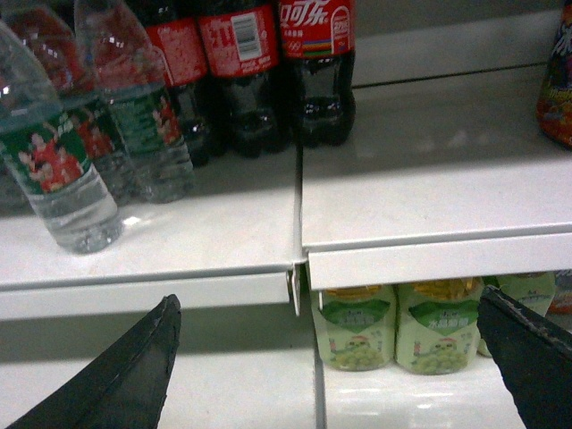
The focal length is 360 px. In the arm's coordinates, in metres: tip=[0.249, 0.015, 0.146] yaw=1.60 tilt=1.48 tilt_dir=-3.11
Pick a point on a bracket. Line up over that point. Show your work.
Bracket: pixel (297, 285)
Going straight down, the gripper lands: below the image
Gap right in the image ≈ -0.022 m
Gap up in the image ≈ 0.153 m
Image right, in the arm's axes = (cos(yaw), sin(yaw)) = (cos(1.60), sin(1.60)) = (-0.029, 1.000)
Image up, in the arm's axes = (-sin(yaw), cos(yaw)) = (-1.000, -0.029)
Move = gap right × image right + gap up × image up = -0.022 × (-0.029, 1.000) + 0.153 × (-1.000, -0.029) = (-0.152, -0.026) m
New position = tip + move = (0.249, 0.015) + (-0.152, -0.026) = (0.097, -0.011) m
Length of the move = √((-0.152)² + (-0.026)²) = 0.154 m
Lined up before moving (within 0.02 m)? 0.154 ≥ 0.02, so no
